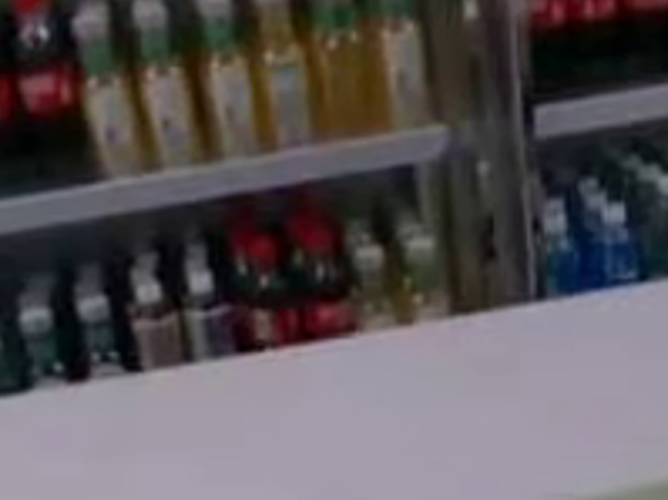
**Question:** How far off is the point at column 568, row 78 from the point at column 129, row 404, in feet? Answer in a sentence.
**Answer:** The actual distance between the point at column 129, row 404 and the point at column 568, row 78 is close to 3.4 feet.

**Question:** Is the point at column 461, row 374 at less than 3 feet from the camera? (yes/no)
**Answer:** yes

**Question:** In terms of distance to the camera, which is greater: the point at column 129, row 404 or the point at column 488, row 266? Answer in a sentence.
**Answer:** Between the point at column 129, row 404 and the point at column 488, row 266, the greater distance from the camera belongs to the point at column 488, row 266.

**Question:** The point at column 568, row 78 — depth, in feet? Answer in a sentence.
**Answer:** The estimated depth of the point at column 568, row 78 from the camera is 4.8 feet.

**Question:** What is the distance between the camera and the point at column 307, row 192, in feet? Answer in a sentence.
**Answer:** The distance between the camera and the point at column 307, row 192 comes out to 5.4 feet.

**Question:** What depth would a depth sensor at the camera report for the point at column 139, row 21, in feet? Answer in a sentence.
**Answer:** The estimated depth of the point at column 139, row 21 from the camera is 4.5 feet.

